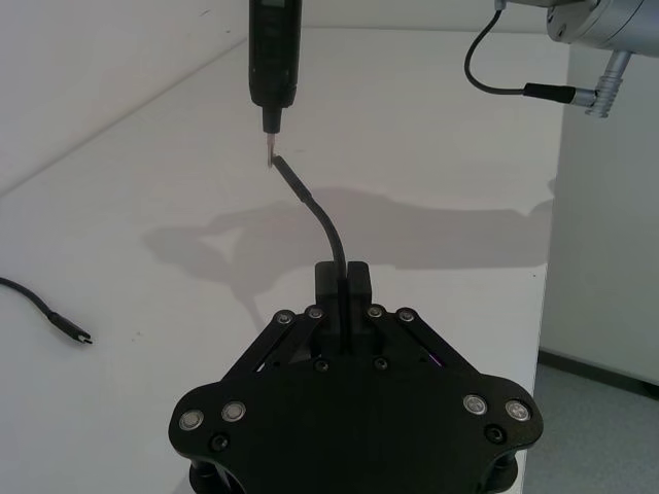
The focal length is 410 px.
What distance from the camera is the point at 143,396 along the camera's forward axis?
25.4 centimetres

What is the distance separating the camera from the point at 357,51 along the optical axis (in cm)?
61.5

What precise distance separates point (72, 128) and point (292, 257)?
37.6 cm

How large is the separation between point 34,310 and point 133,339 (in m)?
0.100

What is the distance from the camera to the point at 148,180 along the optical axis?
422 millimetres

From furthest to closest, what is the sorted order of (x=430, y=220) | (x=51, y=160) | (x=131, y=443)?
(x=51, y=160) → (x=430, y=220) → (x=131, y=443)

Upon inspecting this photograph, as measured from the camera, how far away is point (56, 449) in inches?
9.35

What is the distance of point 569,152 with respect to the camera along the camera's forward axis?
0.717m

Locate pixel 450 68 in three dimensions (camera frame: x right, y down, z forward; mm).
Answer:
(163, -241, 539)

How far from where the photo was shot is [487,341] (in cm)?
25.4

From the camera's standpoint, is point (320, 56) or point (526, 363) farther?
point (320, 56)

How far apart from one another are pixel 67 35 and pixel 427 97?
42.9 cm

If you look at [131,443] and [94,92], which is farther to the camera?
[94,92]

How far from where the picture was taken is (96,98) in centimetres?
52.4

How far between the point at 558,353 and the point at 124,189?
3.311 ft

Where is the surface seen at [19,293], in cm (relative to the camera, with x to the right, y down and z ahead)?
(-25.3, 3.7, 32.7)

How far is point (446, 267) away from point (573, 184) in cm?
59.1

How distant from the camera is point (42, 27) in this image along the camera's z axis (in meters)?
0.439

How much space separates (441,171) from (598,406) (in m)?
0.861

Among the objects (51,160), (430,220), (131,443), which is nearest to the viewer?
(131,443)

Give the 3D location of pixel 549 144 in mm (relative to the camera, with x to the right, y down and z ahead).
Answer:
(217, -102, 395)

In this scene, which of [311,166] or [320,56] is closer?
[311,166]

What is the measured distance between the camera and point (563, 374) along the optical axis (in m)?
0.980
